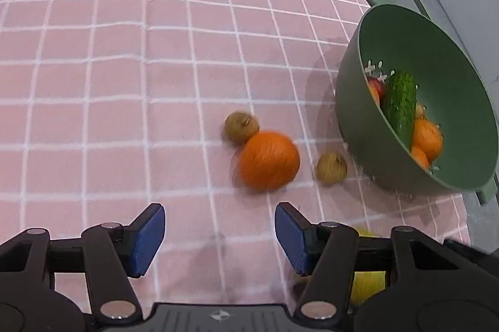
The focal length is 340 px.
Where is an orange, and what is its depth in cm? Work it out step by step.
Pixel: (269, 157)
Edges: (238, 160), (299, 160)
Size in the image = 299 - 238 = 61 px
Physical size: about 4.4 cm
Depth = focal length * physical size / size in the image = 340 * 4.4 / 61 = 24.5 cm
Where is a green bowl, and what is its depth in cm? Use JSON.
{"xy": [394, 35], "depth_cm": 32.6}
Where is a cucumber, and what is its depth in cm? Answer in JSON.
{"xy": [399, 99], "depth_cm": 29.0}
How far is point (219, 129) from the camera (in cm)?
27.7
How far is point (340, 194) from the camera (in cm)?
28.3
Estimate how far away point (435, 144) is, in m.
0.29
